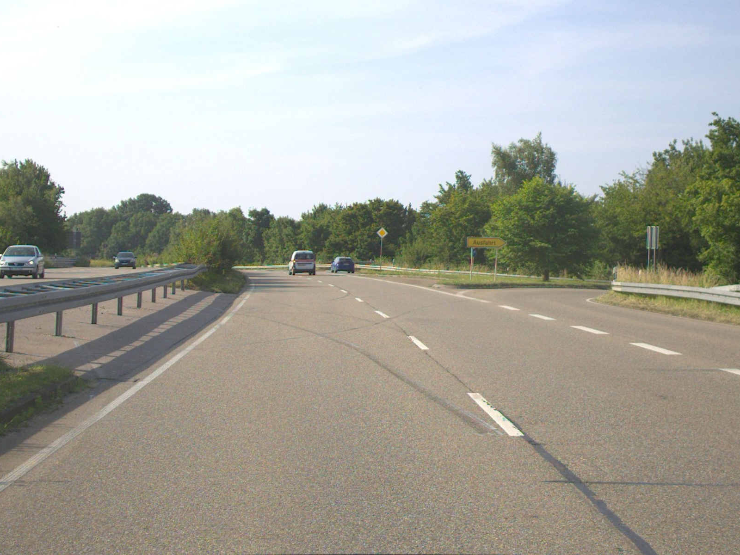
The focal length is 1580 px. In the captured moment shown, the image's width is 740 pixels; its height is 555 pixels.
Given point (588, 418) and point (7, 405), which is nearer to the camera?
point (7, 405)

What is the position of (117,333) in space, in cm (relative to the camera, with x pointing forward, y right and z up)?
(2614, -416, -92)

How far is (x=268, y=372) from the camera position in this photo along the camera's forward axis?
64.6ft

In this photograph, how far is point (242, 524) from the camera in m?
8.79

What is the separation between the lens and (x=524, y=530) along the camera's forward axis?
872cm

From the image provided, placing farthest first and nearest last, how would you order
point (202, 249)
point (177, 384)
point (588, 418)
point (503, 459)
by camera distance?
1. point (202, 249)
2. point (177, 384)
3. point (588, 418)
4. point (503, 459)

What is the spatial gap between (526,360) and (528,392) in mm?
5244

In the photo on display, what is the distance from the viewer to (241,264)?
2754 inches

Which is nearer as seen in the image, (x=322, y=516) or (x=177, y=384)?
(x=322, y=516)

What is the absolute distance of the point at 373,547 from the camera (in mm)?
8156

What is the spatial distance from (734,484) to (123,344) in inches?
579

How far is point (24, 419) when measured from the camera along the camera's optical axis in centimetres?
1379

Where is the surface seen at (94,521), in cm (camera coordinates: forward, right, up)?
(897, -156, -137)

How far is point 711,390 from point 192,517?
982cm

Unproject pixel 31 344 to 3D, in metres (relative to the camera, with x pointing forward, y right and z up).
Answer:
(22.26, -4.75, -0.93)

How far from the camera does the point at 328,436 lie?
42.9 feet

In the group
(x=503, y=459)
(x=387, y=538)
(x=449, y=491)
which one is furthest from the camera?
(x=503, y=459)

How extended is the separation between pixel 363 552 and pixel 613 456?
14.1ft

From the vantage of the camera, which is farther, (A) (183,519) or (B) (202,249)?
(B) (202,249)

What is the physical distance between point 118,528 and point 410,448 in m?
3.86

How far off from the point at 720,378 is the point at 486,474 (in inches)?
356

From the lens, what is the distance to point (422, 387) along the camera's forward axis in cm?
1772

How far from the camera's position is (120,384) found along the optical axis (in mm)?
17874
